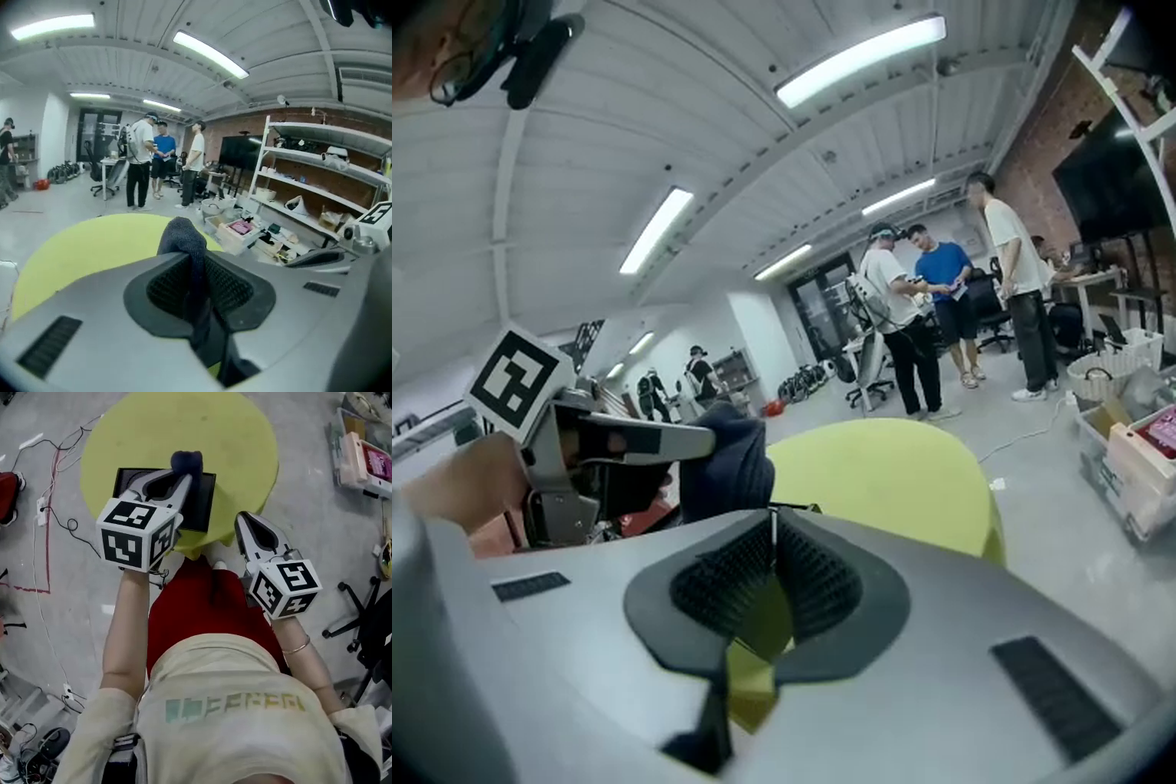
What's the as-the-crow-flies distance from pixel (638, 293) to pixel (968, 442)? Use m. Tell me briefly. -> Best guess: 4.73 meters.
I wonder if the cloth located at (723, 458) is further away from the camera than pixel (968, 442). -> no
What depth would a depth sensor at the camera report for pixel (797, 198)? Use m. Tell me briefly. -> It's 2.88 meters away.
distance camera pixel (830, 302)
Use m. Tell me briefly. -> Roughly 5.48 meters.
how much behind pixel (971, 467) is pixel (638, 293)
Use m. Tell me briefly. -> About 3.09 meters further away.
